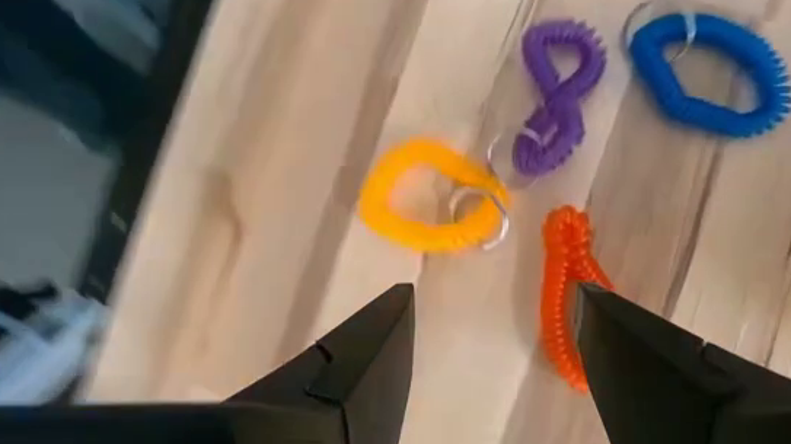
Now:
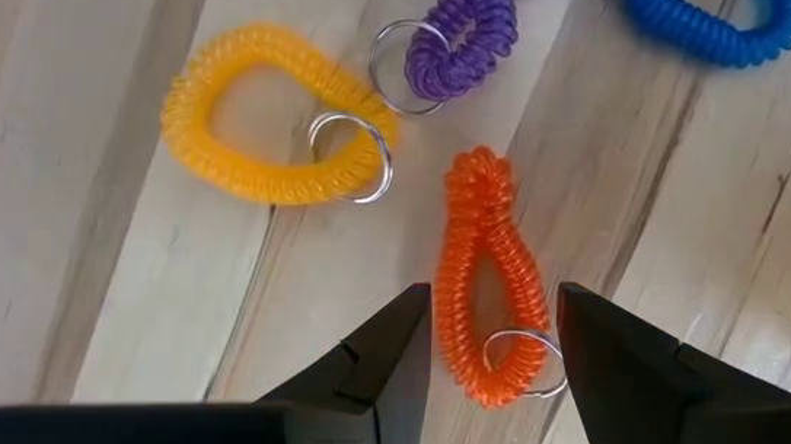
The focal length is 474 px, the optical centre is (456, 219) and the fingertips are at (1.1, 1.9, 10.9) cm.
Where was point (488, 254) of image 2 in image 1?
[576, 278]
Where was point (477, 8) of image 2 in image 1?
[557, 116]
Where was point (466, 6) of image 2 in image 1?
[550, 116]
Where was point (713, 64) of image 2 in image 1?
[727, 136]
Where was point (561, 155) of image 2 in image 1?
[623, 207]
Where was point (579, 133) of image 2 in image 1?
[635, 191]
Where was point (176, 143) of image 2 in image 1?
[366, 216]
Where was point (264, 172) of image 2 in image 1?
[419, 231]
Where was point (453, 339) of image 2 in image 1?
[554, 342]
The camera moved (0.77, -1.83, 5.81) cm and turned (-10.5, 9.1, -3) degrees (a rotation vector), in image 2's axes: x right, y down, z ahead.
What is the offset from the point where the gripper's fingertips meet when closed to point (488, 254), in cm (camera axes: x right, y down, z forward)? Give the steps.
Match in image 1: (576, 278)
Lens distortion: small
With the camera's turn undone = (576, 278) rotated by (10.5, -9.1, 3) degrees = (497, 194)
Parallax in y = 194 - 254 = -60 px
Pixels from centre = 194 - 219 = -25 px
Depth = (focal length * move down - pixels from centre * move ahead) / parallax = (474 * (-1.83) - (-25) * 5.81) / (-60) = (-867.42 - (-145.25)) / (-60) = -722.17 / (-60) = 12.0 cm
Right of the camera = (x - centre x) * depth / focal length = (488 - 456) * 12.0 / 474 = 0.8 cm
Down from the camera = (y - centre y) * depth / focal length = (254 - 219) * 12.0 / 474 = 0.9 cm
From the fingertips = (right, down, depth) - fingertips = (0.8, 0.9, 12.0) - (1.1, 1.9, 10.9) = (-0.3, -1.0, 1.1) cm
If I closed now, would that point be between the fingertips? maybe
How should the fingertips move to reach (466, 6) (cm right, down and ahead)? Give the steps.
Match in image 1: (550, 116)
Lens distortion: small
With the camera's turn undone = (550, 116) rotated by (10.5, -9.1, 3) degrees = (484, 27)
Parallax in y = 27 - 6 = 21 px
Pixels from centre = 27 - 219 = -192 px
Depth = (focal length * move down - pixels from centre * move ahead) / parallax = (474 * (-1.83) - (-192) * 5.81) / 21 = (-867.42 - (-1115.52)) / 21 = 248.1 / 21 = 11.8 cm
Right of the camera = (x - centre x) * depth / focal length = (466 - 456) * 11.8 / 474 = 0.2 cm
Down from the camera = (y - centre y) * depth / focal length = (6 - 219) * 11.8 / 474 = -5.3 cm
From the fingertips = (right, down, depth) - fingertips = (0.2, -5.3, 11.8) - (1.1, 1.9, 10.9) = (-0.9, -7.2, 0.9) cm
If I closed now, would that point be between the fingertips? no
